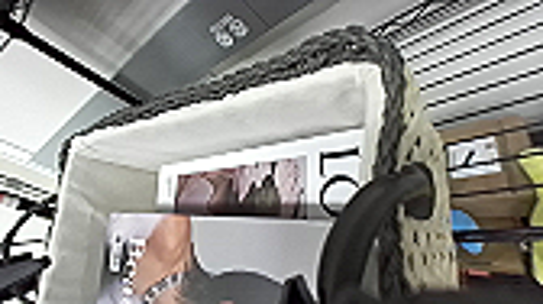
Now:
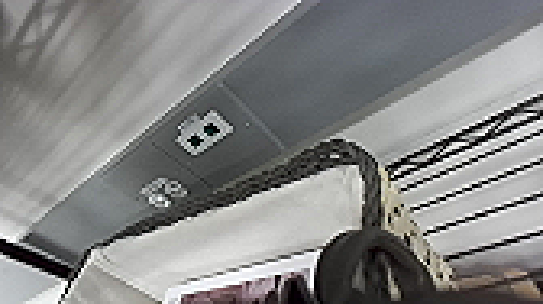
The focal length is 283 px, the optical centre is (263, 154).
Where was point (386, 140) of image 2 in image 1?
out of view
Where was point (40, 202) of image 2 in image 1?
[124, 46]
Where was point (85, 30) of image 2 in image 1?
out of view
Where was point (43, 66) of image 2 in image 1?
out of view
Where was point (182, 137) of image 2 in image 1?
out of view
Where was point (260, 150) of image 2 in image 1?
out of view
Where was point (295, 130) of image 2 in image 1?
out of view
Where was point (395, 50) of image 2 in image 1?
out of view
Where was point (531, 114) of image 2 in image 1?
out of view
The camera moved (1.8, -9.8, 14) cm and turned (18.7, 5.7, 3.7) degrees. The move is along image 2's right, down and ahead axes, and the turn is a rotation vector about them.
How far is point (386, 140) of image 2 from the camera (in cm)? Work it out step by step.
Same point in image 1: out of view, so can't triangulate
Depth by eye ≈ 39.3 cm
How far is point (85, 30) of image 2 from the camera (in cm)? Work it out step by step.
Same point in image 1: out of view, so can't triangulate
Depth by eye ≈ 30.9 cm
